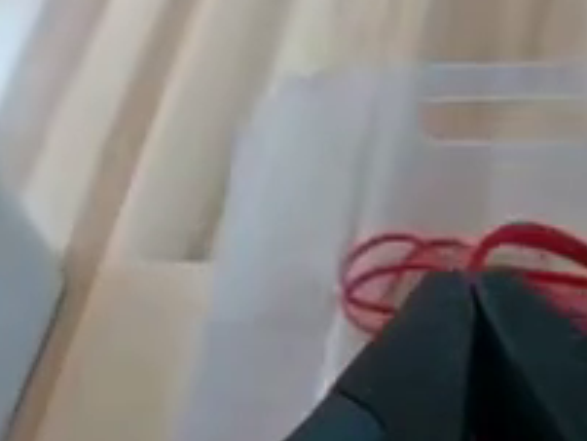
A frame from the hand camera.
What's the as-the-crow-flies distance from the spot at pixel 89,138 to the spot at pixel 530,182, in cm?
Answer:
The spot at pixel 89,138 and the spot at pixel 530,182 sit about 17.5 centimeters from each other.
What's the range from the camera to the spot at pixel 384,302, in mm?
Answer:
The range from the camera to the spot at pixel 384,302 is 305 millimeters.
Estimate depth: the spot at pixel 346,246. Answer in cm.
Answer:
Seen from the camera, the spot at pixel 346,246 lies at a depth of 32.4 centimeters.
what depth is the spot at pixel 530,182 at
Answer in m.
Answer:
The z-distance from the camera to the spot at pixel 530,182 is 0.316 meters.
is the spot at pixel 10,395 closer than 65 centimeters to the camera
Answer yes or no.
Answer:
Yes.
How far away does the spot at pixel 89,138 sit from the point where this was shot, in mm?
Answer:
The range from the camera to the spot at pixel 89,138 is 383 millimeters.
